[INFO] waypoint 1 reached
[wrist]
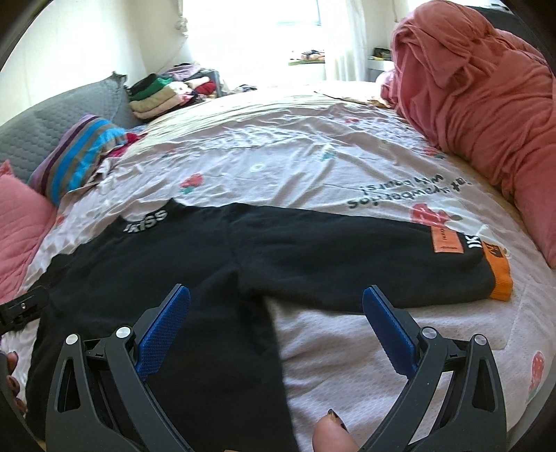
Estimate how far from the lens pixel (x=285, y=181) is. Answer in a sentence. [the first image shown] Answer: The distance between the camera and pixel (x=285, y=181) comes out to 14 inches.
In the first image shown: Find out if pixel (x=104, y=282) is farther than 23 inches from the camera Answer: no
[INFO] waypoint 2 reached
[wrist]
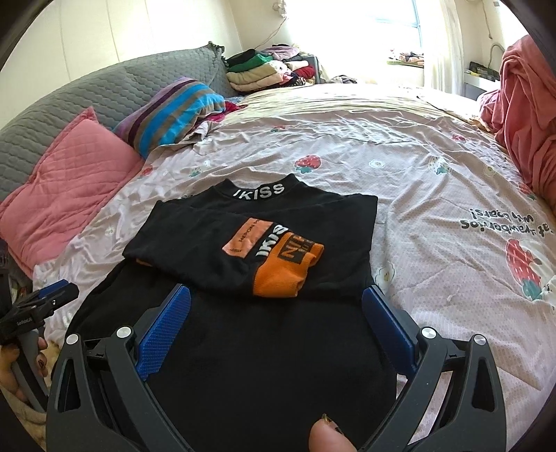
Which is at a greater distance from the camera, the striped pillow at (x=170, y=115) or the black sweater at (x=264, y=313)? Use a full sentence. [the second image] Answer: Of the striped pillow at (x=170, y=115) and the black sweater at (x=264, y=313), the one sitting further away is the striped pillow.
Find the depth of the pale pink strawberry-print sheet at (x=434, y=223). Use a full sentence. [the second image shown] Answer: The pale pink strawberry-print sheet at (x=434, y=223) is at a depth of 10 inches.
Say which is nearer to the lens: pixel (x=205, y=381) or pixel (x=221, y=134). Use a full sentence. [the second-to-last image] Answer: Looking at pixel (x=205, y=381) and pixel (x=221, y=134), what sits nearer the lens is pixel (x=205, y=381).
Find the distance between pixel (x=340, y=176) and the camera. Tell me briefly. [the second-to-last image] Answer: Along the camera's viewing axis, pixel (x=340, y=176) is 14 inches out.
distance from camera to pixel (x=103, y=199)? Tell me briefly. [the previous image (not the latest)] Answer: Pixel (x=103, y=199) sits 18 inches from the camera.
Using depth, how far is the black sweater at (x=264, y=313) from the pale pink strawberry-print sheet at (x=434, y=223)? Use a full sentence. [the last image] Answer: A straight line from the black sweater at (x=264, y=313) to the pale pink strawberry-print sheet at (x=434, y=223) would be 10 inches long.
